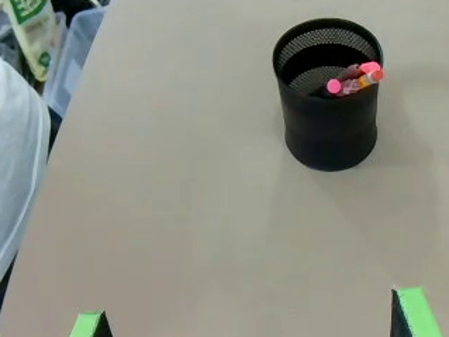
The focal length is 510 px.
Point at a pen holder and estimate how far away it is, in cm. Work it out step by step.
Position in the image: (331, 131)
Endpoints: (327, 19), (327, 169)
Size in the image = 169 - 19 = 150 px
True size ≈ 12.5 cm
Depth = focal length * true size / size in the image = 510 * 12.5 / 150 = 42.5 cm
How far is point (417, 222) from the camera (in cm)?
39.7
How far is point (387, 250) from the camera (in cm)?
39.0
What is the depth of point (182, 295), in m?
0.40
